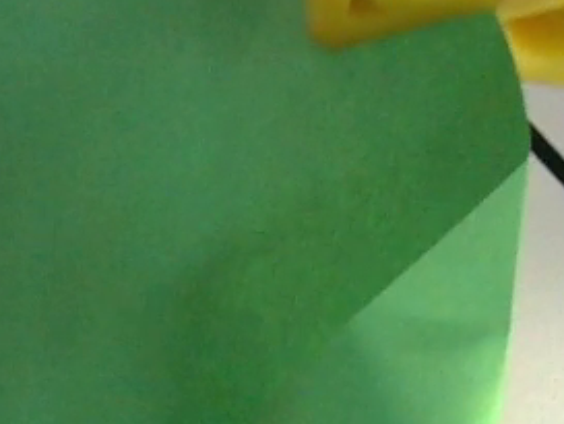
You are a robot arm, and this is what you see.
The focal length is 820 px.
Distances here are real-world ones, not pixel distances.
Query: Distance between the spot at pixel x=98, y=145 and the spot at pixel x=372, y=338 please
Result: Straight line: 6.0cm.
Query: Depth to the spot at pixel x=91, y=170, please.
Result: The spot at pixel x=91, y=170 sits about 12.8cm away.
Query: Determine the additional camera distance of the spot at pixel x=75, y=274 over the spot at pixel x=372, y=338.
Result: It's 3.3cm deeper.
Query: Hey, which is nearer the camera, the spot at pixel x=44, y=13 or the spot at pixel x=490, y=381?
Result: The spot at pixel x=490, y=381, it seems.
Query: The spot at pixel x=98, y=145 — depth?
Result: I'd say 12.9cm.
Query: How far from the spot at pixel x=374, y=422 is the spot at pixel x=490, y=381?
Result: Roughly 1.3cm in a straight line.
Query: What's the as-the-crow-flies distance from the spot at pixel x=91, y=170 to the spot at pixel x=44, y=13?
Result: Straight line: 3.1cm.
